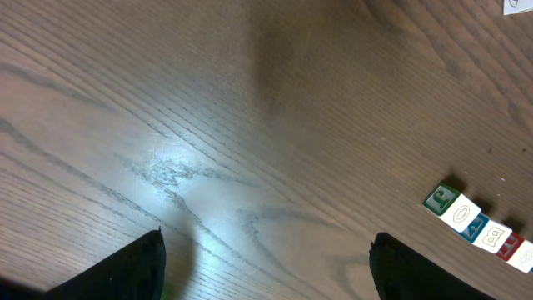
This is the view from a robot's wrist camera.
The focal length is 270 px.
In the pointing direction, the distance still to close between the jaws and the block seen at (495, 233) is 5.1in.
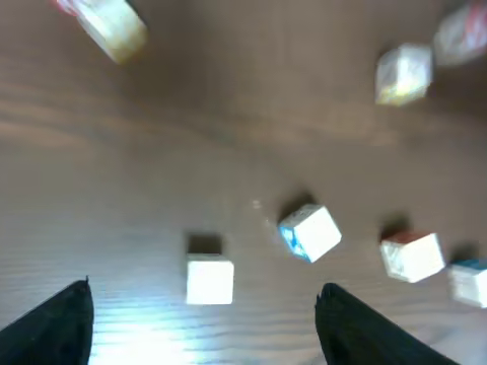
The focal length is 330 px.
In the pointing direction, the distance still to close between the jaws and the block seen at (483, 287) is 5.5in.
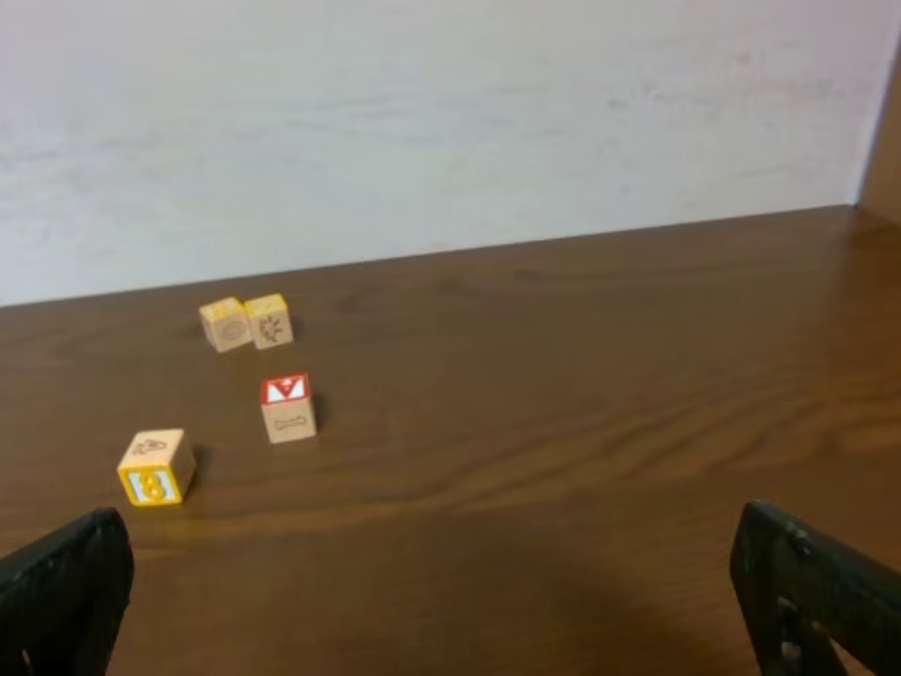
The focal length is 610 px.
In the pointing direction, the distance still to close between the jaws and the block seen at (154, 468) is 7.9in.
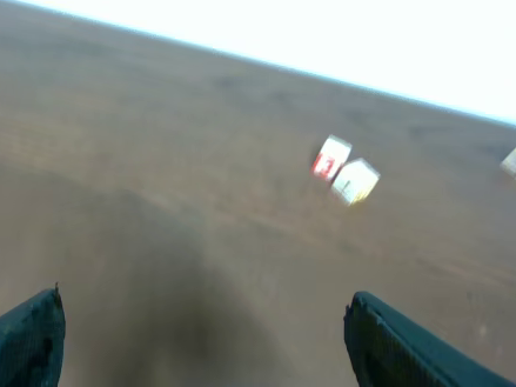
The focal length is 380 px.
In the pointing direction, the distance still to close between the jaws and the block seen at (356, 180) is 11.5in.
